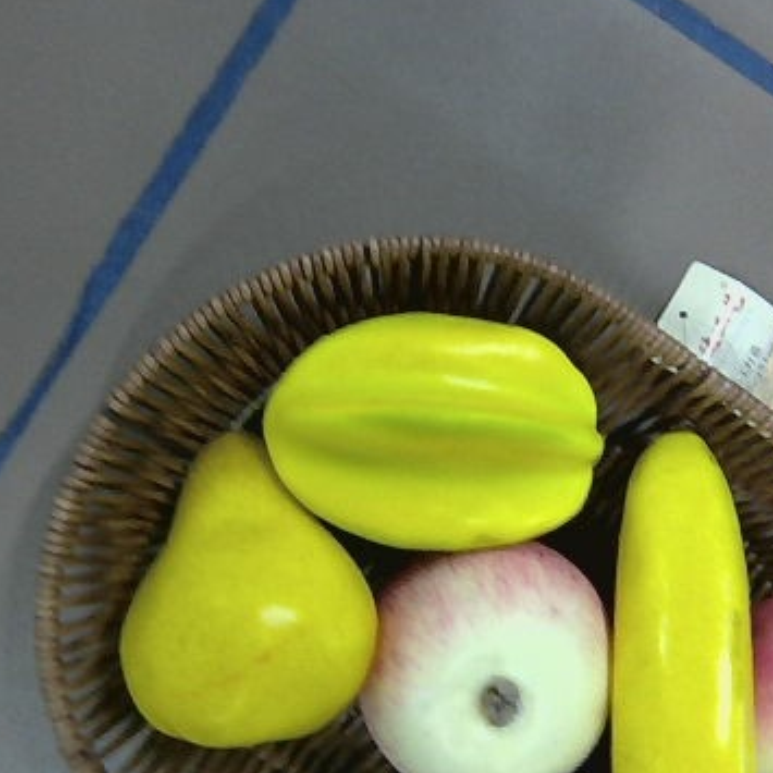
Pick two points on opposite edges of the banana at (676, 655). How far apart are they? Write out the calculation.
Physical size ≈ 3.9 cm
Opposite edges: (612, 655), (750, 655)
Size in pixels = 750 - 612 = 138 px
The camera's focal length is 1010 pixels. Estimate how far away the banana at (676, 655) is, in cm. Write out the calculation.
Depth = focal length × physical size / size in pixels = 1010 × 3.9 / 138 = 28.5 cm
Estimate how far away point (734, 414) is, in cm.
33.1
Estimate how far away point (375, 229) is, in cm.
35.1
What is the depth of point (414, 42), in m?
0.350
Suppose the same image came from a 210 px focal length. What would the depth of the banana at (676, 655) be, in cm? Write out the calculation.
Depth = focal length × physical size / size in pixels = 210 × 3.9 / 138 = 5.9 cm
